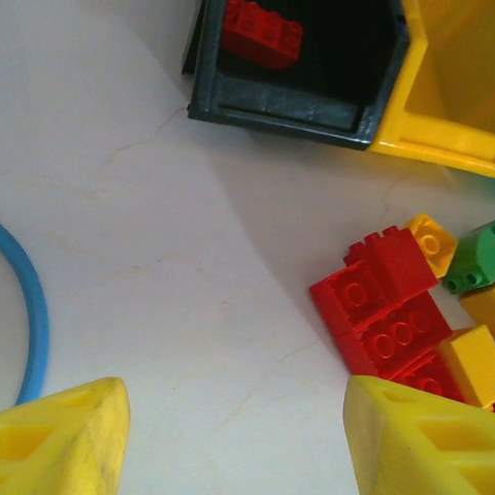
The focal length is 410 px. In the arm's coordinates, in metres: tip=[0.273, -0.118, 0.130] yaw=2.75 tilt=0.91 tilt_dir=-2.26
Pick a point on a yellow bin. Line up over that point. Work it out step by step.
Yellow bin: pixel (474, 90)
Going straight down, the gripper lands at: (153, 410)
Error right in the picture ≈ 0.233 m
Error up in the picture ≈ 0.233 m
Picture right, in the arm's axes = (cos(yaw), sin(yaw)) = (cos(2.75), sin(2.75)) = (-0.924, 0.382)
Picture up, in the arm's axes = (-sin(yaw), cos(yaw)) = (-0.382, -0.924)
Move = error right * picture right + error up * picture up = 0.233 * (-0.924, 0.382) + 0.233 * (-0.382, -0.924) = (-0.304, -0.126) m
Goal = tip + move = (0.273, -0.118) + (-0.304, -0.126) = (-0.031, -0.244) m
Length of the move = sqrt((-0.304)^2 + (-0.126)^2) = 0.329 m
Already lined up (within 0.02 m)? 0.329 >= 0.02, so no
